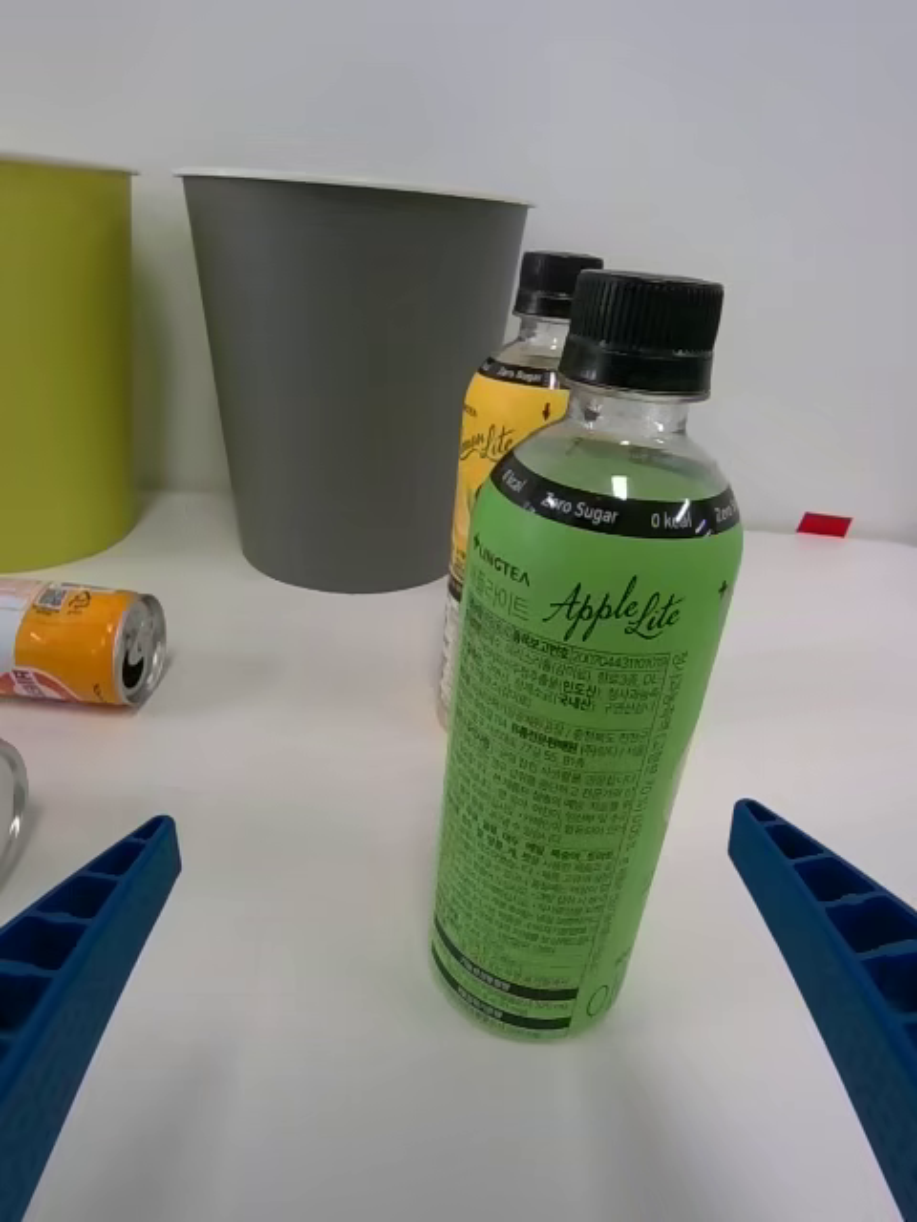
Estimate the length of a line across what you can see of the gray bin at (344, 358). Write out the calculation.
Physical span ≈ 22.5 cm
Opposite edges: (309, 586), (355, 183)
Span in pixels = √((355 - 309)² + (586 - 183)²) = 406 px
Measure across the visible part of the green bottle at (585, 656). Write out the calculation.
Physical span ≈ 5.7 cm
Opposite edges: (460, 643), (709, 669)
Span in pixels = √((709 - 460)² + (669 - 643)²) = 250 px
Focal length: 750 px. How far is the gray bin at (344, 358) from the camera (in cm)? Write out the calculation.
Depth = focal length × physical span / span in pixels = 750 × 22.5 / 406 = 41.6 cm
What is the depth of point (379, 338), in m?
0.39
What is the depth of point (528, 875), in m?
0.19
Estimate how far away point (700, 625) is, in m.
0.16
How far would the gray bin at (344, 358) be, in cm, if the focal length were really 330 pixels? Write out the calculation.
Depth = focal length × physical span / span in pixels = 330 × 22.5 / 406 = 18.3 cm
